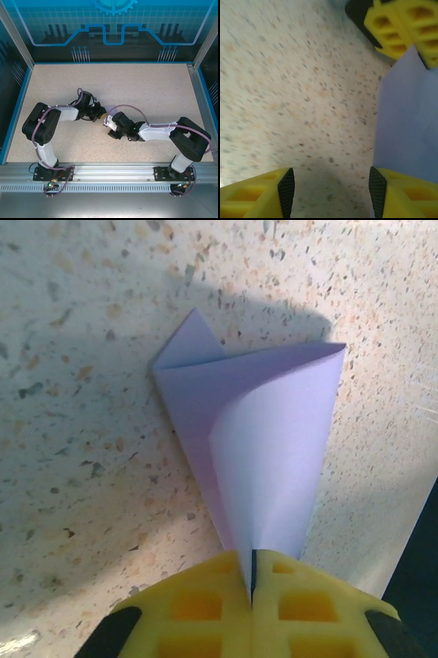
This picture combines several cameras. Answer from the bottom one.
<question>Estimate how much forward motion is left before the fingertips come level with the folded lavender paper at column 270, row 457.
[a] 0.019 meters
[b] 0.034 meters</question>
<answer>b</answer>
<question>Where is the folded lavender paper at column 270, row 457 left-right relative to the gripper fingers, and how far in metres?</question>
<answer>0.006 meters to the right</answer>
